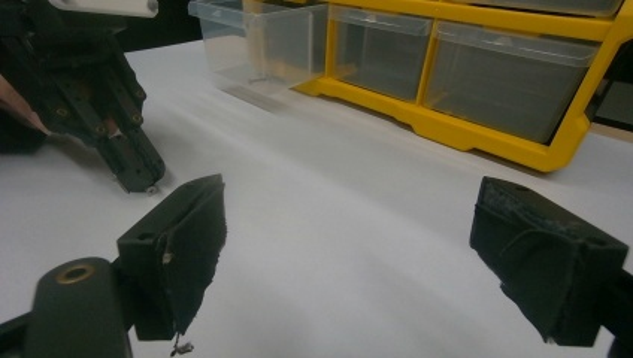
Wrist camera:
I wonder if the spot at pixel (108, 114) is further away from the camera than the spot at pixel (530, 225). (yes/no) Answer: Yes
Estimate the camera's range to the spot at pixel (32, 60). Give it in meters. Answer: About 0.198m
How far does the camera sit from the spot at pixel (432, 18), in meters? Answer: About 0.283m
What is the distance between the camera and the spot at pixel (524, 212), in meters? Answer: About 0.078m
